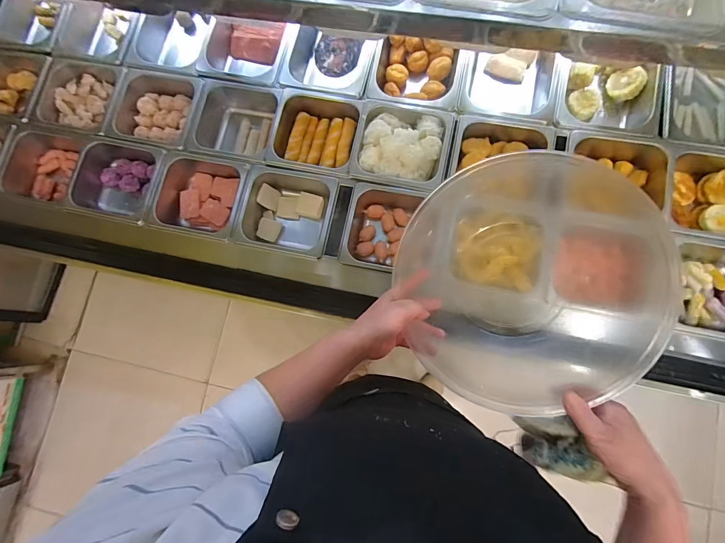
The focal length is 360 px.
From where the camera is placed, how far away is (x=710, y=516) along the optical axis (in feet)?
3.911

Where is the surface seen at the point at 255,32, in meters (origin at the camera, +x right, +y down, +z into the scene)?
(-0.230, -0.515, 0.769)

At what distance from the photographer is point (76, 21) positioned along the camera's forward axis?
824mm

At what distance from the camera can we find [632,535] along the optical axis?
0.349 metres

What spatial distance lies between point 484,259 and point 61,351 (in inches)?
66.92

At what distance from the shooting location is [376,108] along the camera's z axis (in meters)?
0.675

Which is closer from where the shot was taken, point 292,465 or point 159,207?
point 292,465

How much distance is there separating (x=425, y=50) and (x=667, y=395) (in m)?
1.375

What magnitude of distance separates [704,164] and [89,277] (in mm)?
1950

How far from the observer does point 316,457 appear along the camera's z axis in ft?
0.792

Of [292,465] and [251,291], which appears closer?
[292,465]

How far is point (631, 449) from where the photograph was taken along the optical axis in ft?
1.171

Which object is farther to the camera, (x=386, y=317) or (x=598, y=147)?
(x=598, y=147)

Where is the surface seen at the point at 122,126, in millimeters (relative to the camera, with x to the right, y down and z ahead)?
(-506, -306, 753)

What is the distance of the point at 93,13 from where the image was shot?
84.3 cm

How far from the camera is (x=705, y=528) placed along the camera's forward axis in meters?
1.199

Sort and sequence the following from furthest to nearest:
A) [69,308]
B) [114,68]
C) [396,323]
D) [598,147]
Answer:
[69,308] > [114,68] > [598,147] > [396,323]

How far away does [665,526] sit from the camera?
0.332m

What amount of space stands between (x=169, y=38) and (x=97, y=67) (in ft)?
0.551

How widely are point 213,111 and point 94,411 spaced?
4.942 ft

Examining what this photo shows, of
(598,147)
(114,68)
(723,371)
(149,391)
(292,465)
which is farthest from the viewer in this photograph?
(149,391)

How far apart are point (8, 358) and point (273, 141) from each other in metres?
1.597

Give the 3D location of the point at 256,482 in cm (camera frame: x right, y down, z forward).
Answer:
(-7.0, 14.0, 23.7)
